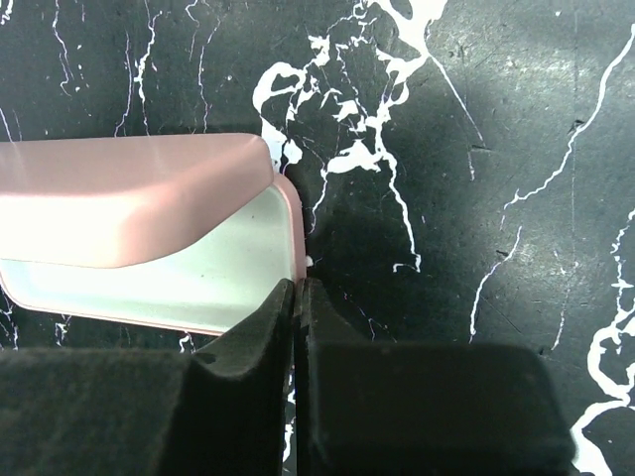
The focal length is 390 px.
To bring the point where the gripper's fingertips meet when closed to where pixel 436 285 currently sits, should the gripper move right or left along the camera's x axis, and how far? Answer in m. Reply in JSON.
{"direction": "right", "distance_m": 0.052}

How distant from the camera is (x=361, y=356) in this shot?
3.4 cm

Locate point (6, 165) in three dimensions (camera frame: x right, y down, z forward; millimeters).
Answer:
(-94, -23, 117)

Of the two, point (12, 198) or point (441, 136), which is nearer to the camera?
point (12, 198)

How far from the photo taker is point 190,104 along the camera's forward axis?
0.15m

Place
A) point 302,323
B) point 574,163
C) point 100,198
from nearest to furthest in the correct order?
1. point 100,198
2. point 302,323
3. point 574,163

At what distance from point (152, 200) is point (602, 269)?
0.14 metres

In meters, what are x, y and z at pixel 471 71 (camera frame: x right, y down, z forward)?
(0.048, -0.053, 0.120)

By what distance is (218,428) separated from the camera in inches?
1.47

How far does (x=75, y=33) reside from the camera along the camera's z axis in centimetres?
15.7

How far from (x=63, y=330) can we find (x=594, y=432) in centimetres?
25.9

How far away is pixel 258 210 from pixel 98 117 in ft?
0.27

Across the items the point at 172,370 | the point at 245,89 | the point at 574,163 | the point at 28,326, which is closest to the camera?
the point at 172,370

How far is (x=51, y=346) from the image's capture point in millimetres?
226

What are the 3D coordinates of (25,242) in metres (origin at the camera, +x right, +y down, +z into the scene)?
(-0.063, 0.000, 0.083)

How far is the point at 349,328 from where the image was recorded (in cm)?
9.4

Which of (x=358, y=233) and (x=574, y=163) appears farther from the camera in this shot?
(x=358, y=233)

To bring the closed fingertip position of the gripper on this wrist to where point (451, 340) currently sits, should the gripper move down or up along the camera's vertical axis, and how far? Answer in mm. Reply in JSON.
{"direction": "down", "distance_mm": 21}

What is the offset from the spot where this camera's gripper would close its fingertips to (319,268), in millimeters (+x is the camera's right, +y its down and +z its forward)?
(9, -6, 8)

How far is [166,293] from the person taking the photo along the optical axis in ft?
0.59

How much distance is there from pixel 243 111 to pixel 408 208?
0.233 feet

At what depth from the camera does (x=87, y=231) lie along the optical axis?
76 millimetres

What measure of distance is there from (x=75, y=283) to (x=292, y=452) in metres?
0.16

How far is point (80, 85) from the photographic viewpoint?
164 mm

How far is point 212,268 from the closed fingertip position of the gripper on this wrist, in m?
0.04

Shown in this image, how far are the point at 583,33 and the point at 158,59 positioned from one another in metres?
0.14
